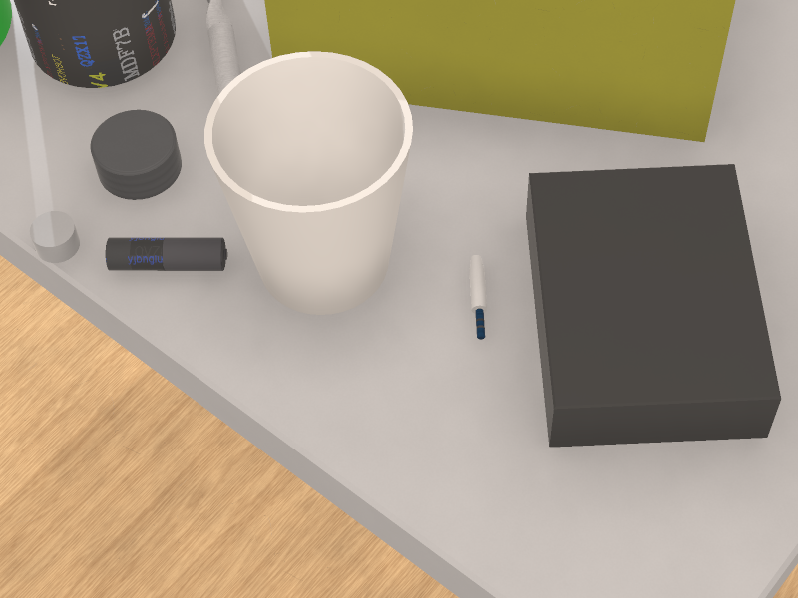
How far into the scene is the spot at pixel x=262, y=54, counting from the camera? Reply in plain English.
0.739 meters from the camera.
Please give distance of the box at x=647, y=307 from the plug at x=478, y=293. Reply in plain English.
~0.076 meters
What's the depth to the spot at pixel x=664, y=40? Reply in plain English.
About 0.654 meters.
